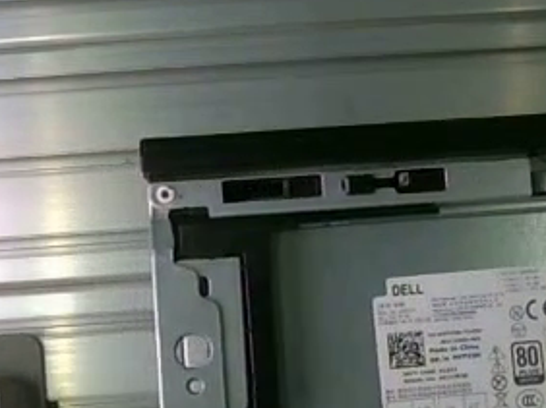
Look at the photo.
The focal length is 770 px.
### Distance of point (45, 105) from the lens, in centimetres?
Point (45, 105) sits about 37.6 cm away.

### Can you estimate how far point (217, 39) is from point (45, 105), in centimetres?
Best guess: 9.1 cm.

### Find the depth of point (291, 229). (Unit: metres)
Approximately 0.214 m.

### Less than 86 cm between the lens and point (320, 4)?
Yes.

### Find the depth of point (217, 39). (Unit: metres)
I'd estimate 0.386 m.

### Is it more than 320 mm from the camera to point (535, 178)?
No.

